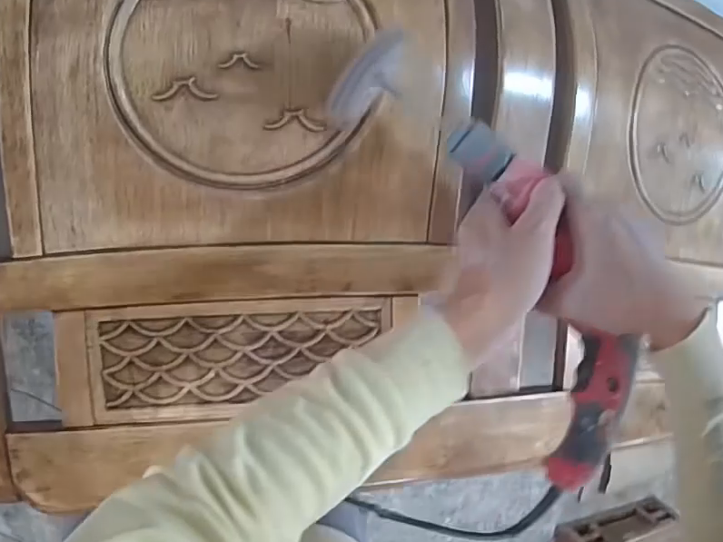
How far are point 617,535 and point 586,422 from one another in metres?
1.589

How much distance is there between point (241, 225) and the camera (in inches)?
19.04

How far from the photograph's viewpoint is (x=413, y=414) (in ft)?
1.098

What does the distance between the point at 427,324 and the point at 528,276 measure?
0.271ft

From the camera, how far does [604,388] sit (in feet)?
1.314

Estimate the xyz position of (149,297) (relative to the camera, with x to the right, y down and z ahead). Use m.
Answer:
(-0.186, 0.020, 0.471)

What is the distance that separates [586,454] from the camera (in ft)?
1.280

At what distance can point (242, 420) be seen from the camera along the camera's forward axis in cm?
29.6

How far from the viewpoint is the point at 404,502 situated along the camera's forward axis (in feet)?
4.734

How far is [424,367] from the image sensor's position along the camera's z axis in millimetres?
336

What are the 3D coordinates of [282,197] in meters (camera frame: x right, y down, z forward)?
(-0.068, -0.066, 0.489)

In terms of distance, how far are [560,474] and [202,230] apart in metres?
0.357

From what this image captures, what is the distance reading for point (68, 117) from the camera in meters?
0.400

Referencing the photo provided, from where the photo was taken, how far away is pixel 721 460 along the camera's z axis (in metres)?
0.305

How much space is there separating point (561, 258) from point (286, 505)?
256mm

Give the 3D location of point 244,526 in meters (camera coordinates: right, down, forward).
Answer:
(-0.056, 0.127, 0.253)
